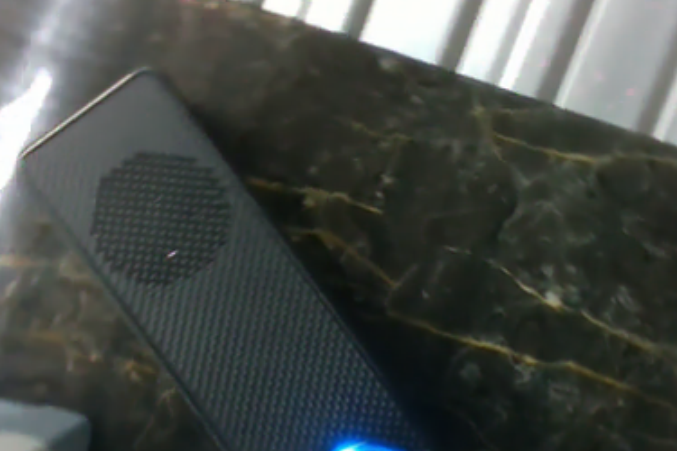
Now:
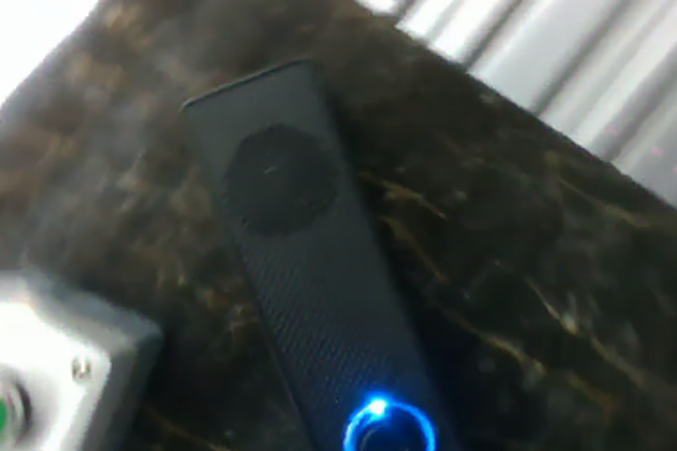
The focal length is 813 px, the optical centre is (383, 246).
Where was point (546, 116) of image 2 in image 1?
[461, 66]
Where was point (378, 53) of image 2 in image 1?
[249, 44]
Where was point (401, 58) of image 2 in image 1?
[278, 43]
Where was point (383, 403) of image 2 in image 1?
[352, 450]
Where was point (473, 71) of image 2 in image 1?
[364, 36]
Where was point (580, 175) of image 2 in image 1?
[518, 125]
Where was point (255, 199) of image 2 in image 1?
[132, 246]
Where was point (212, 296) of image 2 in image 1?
[134, 367]
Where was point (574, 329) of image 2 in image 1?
[560, 305]
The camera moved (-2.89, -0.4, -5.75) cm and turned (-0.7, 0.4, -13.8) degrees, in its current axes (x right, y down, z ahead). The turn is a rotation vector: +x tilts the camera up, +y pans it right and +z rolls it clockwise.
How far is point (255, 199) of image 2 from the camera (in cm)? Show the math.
In image 1: (132, 246)
Lens distortion: small
Corrected for the turn = (132, 246) rotated by (0.7, -0.4, 13.8) degrees = (134, 175)
Shift in x = 134 − 255 = -121 px
Pixels from centre = 134 − 383 = -249 px
Depth = (focal length × move right − pixels from centre × move ahead) / shift = (813 × (-2.89) − (-249) × (-5.75)) / (-121) = (-2349.57 − 1431.75) / (-121) = -3781.32 / (-121) = 31.3 cm
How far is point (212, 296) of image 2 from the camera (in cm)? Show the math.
In image 1: (134, 367)
Lens distortion: small
Corrected for the turn = (134, 367) rotated by (0.7, -0.4, 13.8) degrees = (108, 294)
Shift in x = 108 − 212 = -104 px
Pixels from centre = 108 − 383 = -275 px
Depth = (focal length × move right − pixels from centre × move ahead) / shift = (813 × (-2.89) − (-275) × (-5.75)) / (-104) = (-2349.57 − 1581.25) / (-104) = -3930.82 / (-104) = 37.8 cm
